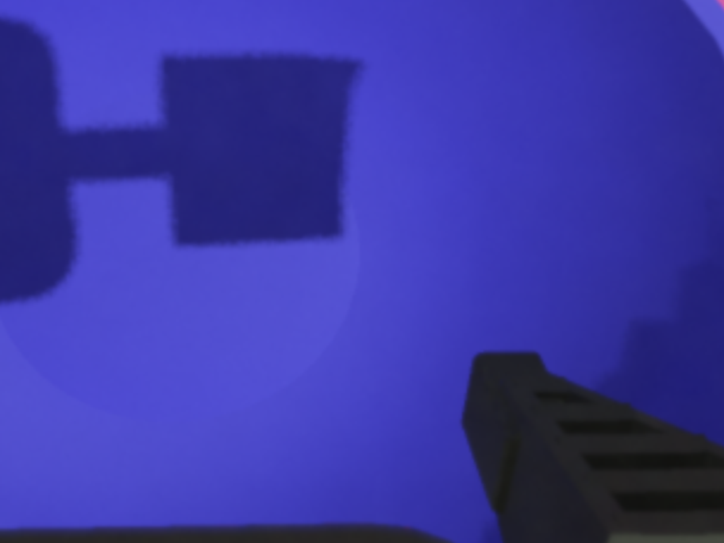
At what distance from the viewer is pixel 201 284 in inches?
7.51

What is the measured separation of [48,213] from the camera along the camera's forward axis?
0.576 ft

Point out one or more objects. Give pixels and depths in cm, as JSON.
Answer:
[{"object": "bowl", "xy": [163, 158], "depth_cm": 17.6}]

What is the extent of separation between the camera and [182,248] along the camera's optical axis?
0.19 metres

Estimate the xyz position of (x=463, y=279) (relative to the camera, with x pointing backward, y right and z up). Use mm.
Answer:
(-195, 20, -2)

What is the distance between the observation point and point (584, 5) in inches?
5.46

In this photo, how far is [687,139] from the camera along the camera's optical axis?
0.486 feet

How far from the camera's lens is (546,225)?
180mm

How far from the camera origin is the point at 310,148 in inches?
7.17

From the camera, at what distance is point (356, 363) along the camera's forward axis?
0.21 meters
